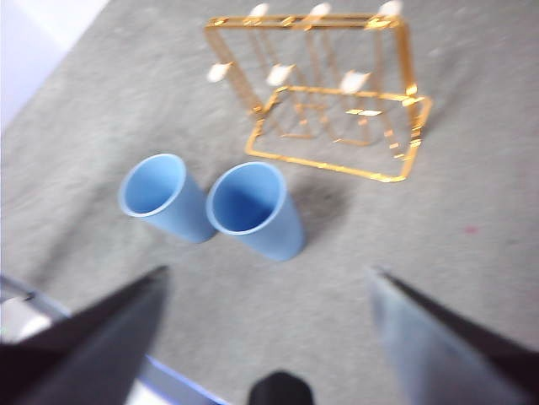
camera-to-blue cup near <249, 204> distance	44.3cm
the blue cup near <249, 204> maximum length	10.9cm
grip width for the blue cup near <249, 204>	7.7cm
